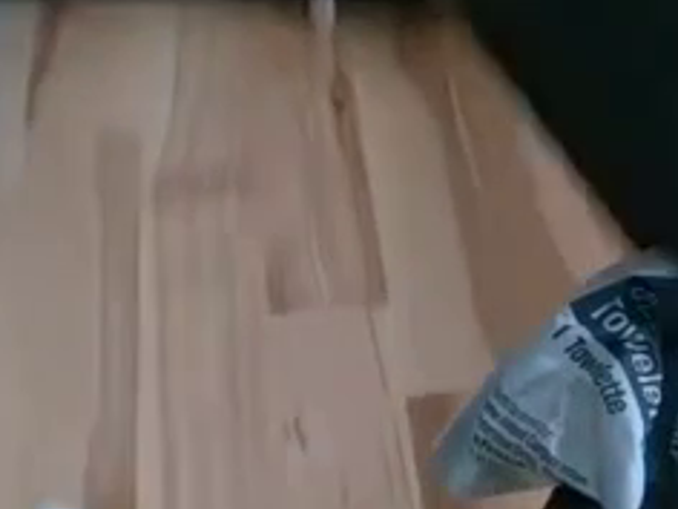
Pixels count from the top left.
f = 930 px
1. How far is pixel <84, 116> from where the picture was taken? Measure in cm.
About 41.1 centimeters
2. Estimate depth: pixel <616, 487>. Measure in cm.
About 9.3 centimeters
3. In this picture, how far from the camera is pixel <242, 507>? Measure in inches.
About 11.8 inches
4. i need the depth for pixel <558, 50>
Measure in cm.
About 9.0 centimeters
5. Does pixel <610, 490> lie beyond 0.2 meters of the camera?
No
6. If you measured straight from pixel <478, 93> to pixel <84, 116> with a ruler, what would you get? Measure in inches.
About 6.5 inches
